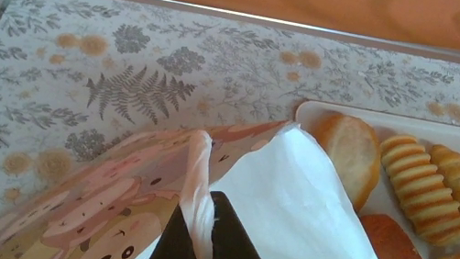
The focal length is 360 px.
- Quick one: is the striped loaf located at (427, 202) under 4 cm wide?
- no
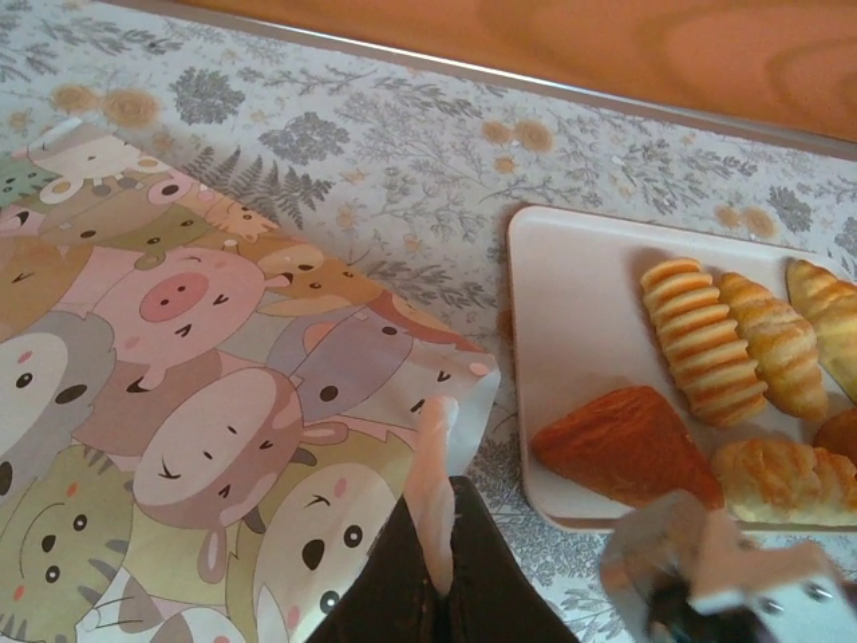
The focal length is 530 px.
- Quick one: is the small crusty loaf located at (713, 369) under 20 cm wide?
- yes
